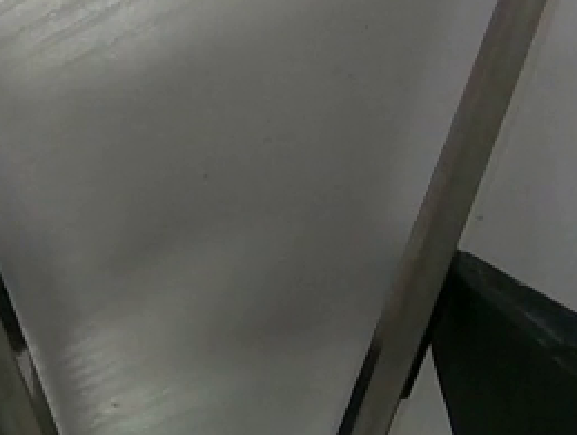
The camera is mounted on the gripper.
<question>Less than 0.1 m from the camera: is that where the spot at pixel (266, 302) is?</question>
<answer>nope</answer>
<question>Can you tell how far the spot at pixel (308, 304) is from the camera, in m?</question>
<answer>approx. 0.156 m</answer>
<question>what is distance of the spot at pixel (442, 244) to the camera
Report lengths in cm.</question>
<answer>approx. 15.6 cm</answer>
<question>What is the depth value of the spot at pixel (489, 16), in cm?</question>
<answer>approx. 14.5 cm</answer>
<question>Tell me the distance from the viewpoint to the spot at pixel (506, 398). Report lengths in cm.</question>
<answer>approx. 11.7 cm</answer>
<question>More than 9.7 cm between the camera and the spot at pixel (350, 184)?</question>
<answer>yep</answer>
